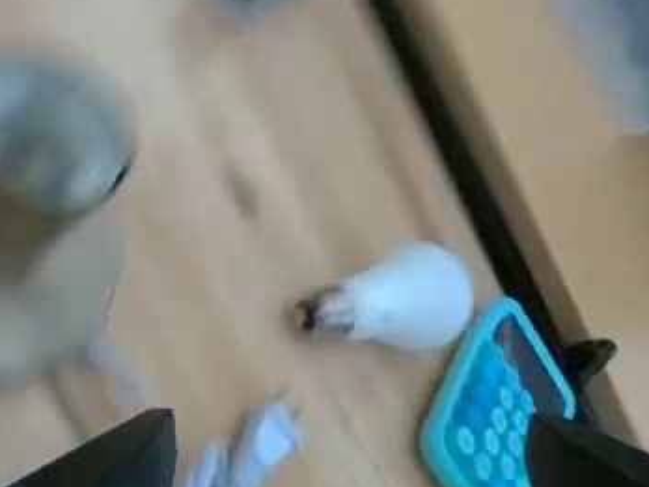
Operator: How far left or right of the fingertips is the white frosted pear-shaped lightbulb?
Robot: Right by 1.8 inches
